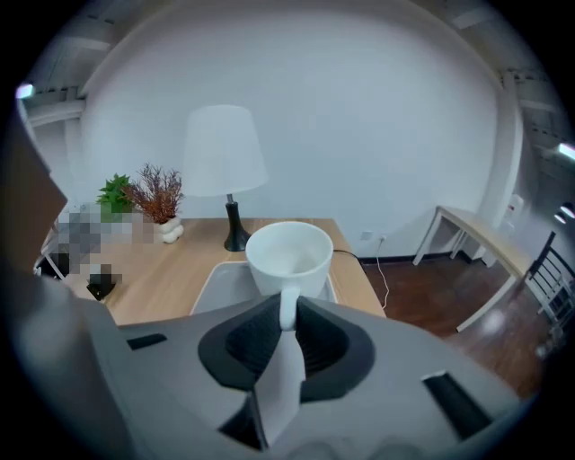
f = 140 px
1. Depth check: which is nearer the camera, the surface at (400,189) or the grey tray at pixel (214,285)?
The grey tray at pixel (214,285).
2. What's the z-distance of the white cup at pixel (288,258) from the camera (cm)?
Roughly 14.4 cm.
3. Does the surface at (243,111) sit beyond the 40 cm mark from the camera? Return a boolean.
False
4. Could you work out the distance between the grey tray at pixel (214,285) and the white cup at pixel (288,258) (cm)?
Roughly 14.8 cm.
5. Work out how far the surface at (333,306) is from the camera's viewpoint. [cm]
Roughly 8.3 cm.
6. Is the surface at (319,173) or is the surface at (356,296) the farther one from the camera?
The surface at (319,173).
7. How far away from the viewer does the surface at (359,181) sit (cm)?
Roughly 83.8 cm.
